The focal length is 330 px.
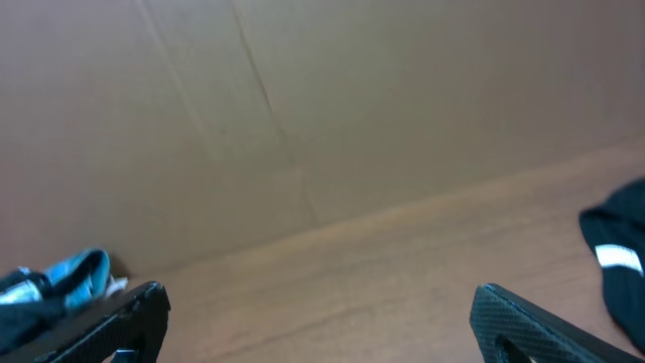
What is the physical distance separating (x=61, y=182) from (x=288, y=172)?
1.555 feet

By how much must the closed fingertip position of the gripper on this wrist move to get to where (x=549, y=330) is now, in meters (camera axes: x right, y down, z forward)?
(0.047, -0.004, -0.029)

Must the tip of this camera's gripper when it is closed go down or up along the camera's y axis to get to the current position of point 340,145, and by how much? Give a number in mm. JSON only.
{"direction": "up", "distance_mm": 98}

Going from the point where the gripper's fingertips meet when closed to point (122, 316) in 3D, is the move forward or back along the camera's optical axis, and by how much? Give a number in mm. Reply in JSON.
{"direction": "back", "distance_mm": 21}

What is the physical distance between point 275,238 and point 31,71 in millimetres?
545

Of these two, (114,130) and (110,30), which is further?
(114,130)

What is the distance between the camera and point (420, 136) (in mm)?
591

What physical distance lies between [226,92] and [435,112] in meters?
0.37

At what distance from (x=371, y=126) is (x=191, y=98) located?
32.8cm

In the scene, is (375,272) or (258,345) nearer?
(258,345)

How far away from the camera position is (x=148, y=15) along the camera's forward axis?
1.783 feet

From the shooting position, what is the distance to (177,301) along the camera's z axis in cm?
58.4

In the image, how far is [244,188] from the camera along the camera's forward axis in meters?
0.65

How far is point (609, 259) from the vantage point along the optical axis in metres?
0.34

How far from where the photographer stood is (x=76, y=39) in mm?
564

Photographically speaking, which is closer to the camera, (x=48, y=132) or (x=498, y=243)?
(x=498, y=243)

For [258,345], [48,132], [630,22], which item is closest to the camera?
[258,345]

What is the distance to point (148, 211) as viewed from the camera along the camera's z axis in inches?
26.76

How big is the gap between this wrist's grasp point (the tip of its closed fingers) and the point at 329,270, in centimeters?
43.3

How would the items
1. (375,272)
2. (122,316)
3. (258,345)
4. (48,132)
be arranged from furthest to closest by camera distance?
(48,132) > (375,272) > (258,345) > (122,316)

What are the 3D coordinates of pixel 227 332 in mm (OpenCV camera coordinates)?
(-131, 216, 461)

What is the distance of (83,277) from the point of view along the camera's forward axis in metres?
0.65

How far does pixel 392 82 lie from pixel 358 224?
26.5cm

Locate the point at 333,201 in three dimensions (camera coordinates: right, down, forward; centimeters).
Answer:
(2.6, 4.2, 64.7)

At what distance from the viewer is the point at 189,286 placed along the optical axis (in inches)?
24.45

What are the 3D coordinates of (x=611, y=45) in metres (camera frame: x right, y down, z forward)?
(0.470, -0.216, 0.522)

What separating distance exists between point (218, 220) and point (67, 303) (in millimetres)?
294
